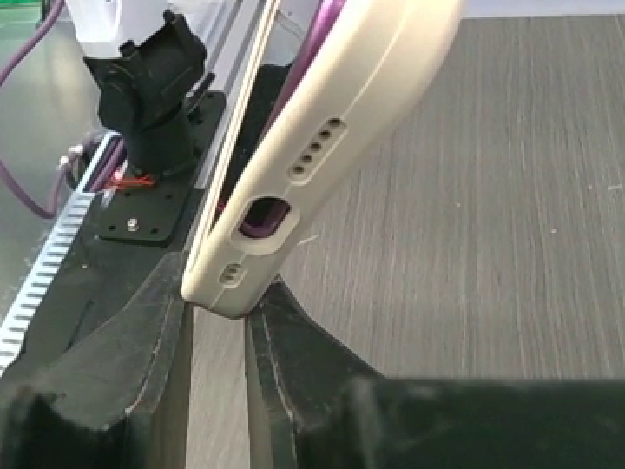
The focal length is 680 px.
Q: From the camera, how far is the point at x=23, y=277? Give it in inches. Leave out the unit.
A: 21.9
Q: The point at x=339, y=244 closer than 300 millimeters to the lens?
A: No
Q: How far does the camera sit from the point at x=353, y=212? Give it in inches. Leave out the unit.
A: 22.3
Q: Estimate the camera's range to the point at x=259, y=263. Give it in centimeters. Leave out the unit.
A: 11.0
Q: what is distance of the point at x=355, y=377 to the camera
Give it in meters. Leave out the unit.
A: 0.080
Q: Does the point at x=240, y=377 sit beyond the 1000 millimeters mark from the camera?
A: No
